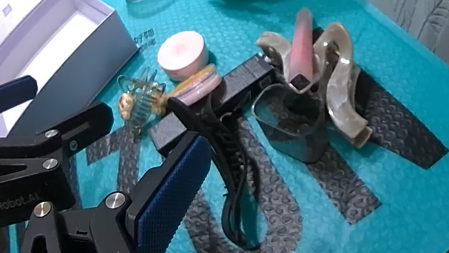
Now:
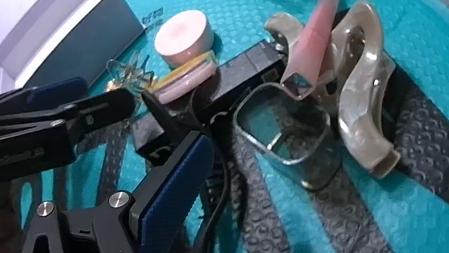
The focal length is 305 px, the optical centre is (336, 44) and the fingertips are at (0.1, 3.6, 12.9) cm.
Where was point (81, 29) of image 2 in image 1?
[83, 49]
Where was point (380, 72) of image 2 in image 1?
[352, 73]
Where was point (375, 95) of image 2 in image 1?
[349, 90]
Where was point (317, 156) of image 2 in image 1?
[316, 134]
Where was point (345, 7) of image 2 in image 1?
[316, 26]
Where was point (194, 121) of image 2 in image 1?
[215, 119]
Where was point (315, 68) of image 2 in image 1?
[310, 71]
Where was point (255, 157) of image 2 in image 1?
[261, 145]
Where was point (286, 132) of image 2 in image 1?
[283, 123]
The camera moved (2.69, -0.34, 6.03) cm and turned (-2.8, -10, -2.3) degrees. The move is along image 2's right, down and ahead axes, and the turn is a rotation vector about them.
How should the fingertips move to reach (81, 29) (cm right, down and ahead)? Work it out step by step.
Match in image 1: (83, 49)
Lens distortion: too large to triangulate
Depth by eye ≈ 20.8 cm
Right of the camera ≈ -23.6 cm
Down from the camera ≈ -1.4 cm
From the fingertips = (right, down, depth) - fingertips = (-23.6, -1.4, 20.8) - (0.1, 3.6, 12.9) = (-23.7, -5.0, 7.9) cm
Is that point where the fingertips would close? no
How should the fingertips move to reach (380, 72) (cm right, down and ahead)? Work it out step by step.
Match in image 1: (352, 73)
Lens distortion: small
Without the rotation = (352, 73) rotated by (2.8, 10, 2.3) degrees = (405, 60)
Disparity in x = 405 - 380 = 25 px
Pixels from centre = 405 - 336 = 69 px
Depth = (focal length × move right - pixels from centre × move ahead) / disparity = (305 × 2.69 - 69 × 6.03) / 25 = (820.45 - 416.07) / 25 = 404.38 / 25 = 16.2 cm
Right of the camera = (x - centre x) × depth / focal length = (380 - 336) × 16.2 / 305 = 2.3 cm
Down from the camera = (y - centre y) × depth / focal length = (72 - 44) × 16.2 / 305 = 1.5 cm
From the fingertips = (right, down, depth) - fingertips = (2.3, 1.5, 16.2) - (0.1, 3.6, 12.9) = (2.2, -2.1, 3.3) cm
Is that point where the fingertips would close? no
